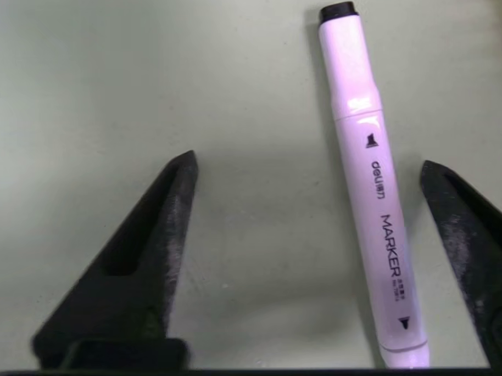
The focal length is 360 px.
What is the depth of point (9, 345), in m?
0.129
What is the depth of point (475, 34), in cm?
12.7
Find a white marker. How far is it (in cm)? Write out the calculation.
Location: (377, 200)
Opposite edges: (348, 191), (396, 182)
Apparent size = sqrt((396 - 348)^2 + (191 - 182)^2) = 49 px
True size ≈ 1.6 cm
Distance = focal length * true size / apparent size = 360 * 1.6 / 49 = 11.8 cm
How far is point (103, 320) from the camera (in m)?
0.065
